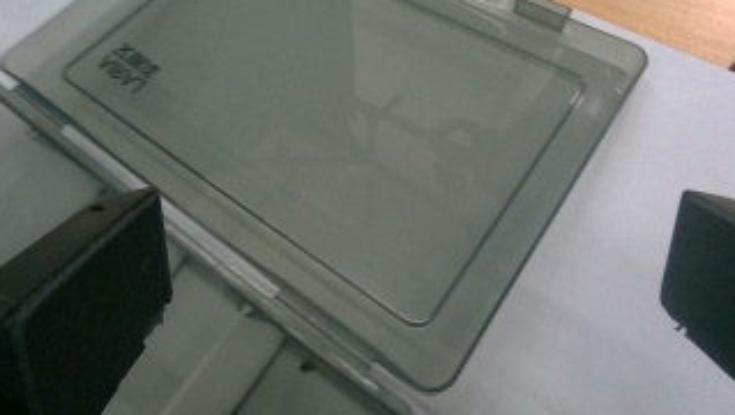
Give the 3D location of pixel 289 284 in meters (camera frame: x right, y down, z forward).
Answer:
(-0.026, 0.026, 0.171)

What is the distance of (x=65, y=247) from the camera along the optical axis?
6.9cm

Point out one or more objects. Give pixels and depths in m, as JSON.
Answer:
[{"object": "lid", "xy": [342, 121], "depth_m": 0.191}]

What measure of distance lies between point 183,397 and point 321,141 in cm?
9.8

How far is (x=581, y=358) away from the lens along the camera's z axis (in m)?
0.152

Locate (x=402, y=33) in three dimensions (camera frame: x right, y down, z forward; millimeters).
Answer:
(14, -71, 200)

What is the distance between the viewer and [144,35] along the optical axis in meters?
0.210

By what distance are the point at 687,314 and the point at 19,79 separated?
0.720 feet

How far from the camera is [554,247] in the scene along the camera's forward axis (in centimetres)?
16.4

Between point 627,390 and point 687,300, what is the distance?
0.074 m

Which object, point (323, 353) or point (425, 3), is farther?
point (425, 3)

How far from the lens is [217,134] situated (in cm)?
19.5

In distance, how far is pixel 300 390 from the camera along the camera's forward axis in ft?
0.526

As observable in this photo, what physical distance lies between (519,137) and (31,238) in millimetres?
178

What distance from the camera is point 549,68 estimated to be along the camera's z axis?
18.4cm

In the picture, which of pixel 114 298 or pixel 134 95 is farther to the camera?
pixel 134 95

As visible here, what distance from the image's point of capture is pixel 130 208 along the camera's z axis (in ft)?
0.263

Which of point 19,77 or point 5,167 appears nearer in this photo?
point 5,167
